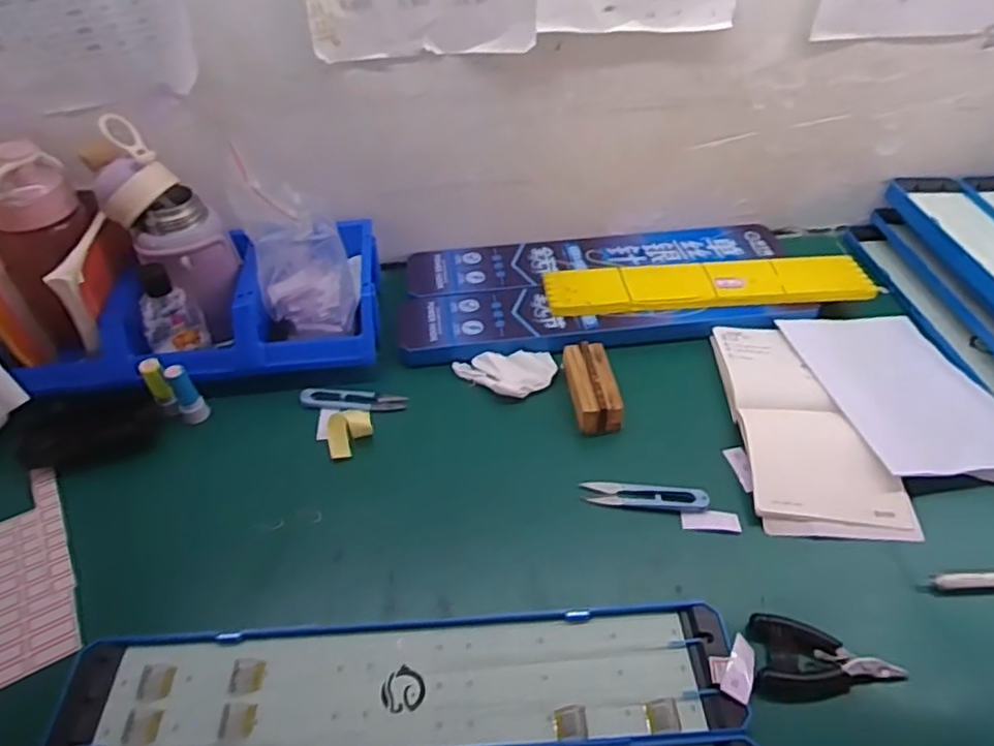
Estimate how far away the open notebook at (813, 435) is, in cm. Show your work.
Edges: (714, 328), (922, 540)
Actual span across the view ≈ 27.1 cm
Span in pixels = √((922 − 714)² + (540 − 328)²) = 297 px
Focal length ≈ 650 px
Distance = focal length × actual span / span in pixels = 650 × 27.1 / 297 = 59.3 cm
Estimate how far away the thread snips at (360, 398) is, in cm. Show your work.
Edges: (299, 397), (407, 403)
Actual span across the view ≈ 10.3 cm
Span in pixels = √((407 − 299)² + (403 − 397)²) = 108 px
Distance = focal length × actual span / span in pixels = 650 × 10.3 / 108 = 62.0 cm
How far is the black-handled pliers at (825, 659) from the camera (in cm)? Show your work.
Edges: (745, 626), (905, 680)
Actual span across the view ≈ 11.5 cm
Span in pixels = √((905 − 745)² + (680 − 626)²) = 169 px
Distance = focal length × actual span / span in pixels = 650 × 11.5 / 169 = 44.2 cm
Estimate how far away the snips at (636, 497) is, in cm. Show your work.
Edges: (581, 489), (709, 499)
Actual span across the view ≈ 10.8 cm
Span in pixels = √((709 − 581)² + (499 − 489)²) = 128 px
Distance = focal length × actual span / span in pixels = 650 × 10.8 / 128 = 54.8 cm
